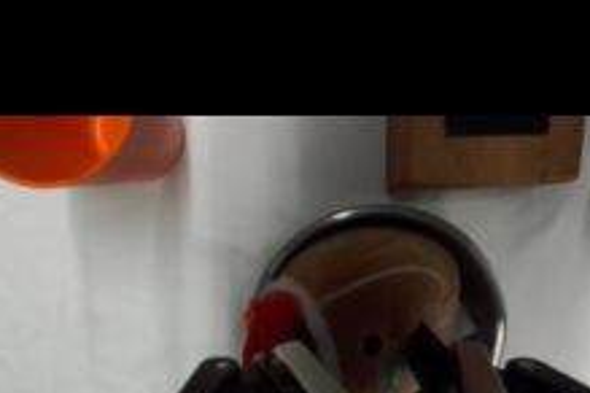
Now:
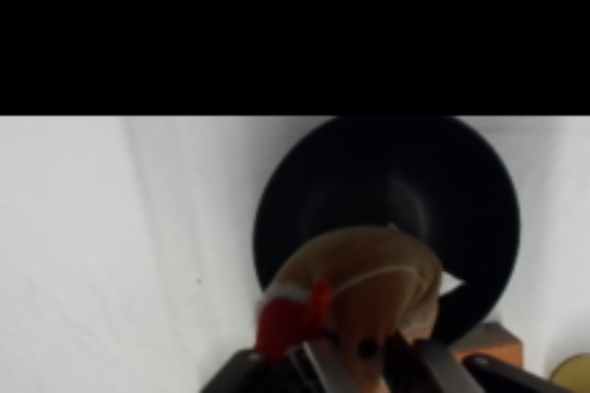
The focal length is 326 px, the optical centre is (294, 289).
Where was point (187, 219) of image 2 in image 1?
out of view
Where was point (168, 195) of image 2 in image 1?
out of view
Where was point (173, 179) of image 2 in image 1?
out of view
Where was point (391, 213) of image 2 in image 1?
out of view
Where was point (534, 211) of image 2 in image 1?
out of view
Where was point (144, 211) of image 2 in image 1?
out of view
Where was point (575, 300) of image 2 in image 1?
out of view
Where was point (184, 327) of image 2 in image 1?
out of view
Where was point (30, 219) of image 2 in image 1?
out of view
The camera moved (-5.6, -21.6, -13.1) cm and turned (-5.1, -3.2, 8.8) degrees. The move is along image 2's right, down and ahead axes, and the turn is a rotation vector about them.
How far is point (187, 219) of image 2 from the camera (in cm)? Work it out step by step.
Same point in image 1: out of view, so can't triangulate
Estimated depth ≈ 27.8 cm
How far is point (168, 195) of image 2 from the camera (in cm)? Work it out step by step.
Same point in image 1: out of view, so can't triangulate
Estimated depth ≈ 27.3 cm
